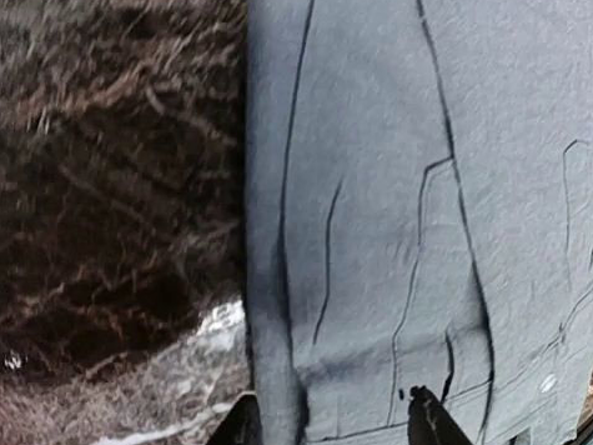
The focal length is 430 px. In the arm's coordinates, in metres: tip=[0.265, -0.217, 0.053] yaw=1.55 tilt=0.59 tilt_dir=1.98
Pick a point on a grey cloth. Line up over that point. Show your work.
Grey cloth: at (452, 35)
Going straight down, the gripper lands at: (275, 347)
Gap right in the image ≈ 0.064 m
Gap up in the image ≈ 0.092 m
Image right, in the arm's axes = (cos(yaw), sin(yaw)) = (cos(1.55), sin(1.55)) = (0.021, 1.000)
Image up, in the arm's axes = (-sin(yaw), cos(yaw)) = (-1.000, 0.021)
Move = gap right * image right + gap up * image up = 0.064 * (0.021, 1.000) + 0.092 * (-1.000, 0.021) = (-0.091, 0.066) m
New position = tip + move = (0.265, -0.217) + (-0.091, 0.066) = (0.174, -0.151) m
Distance to move = sqrt((-0.091)^2 + 0.066^2) = 0.112 m
Lined up before moving (within 0.02 m)? 0.112 >= 0.02, so no
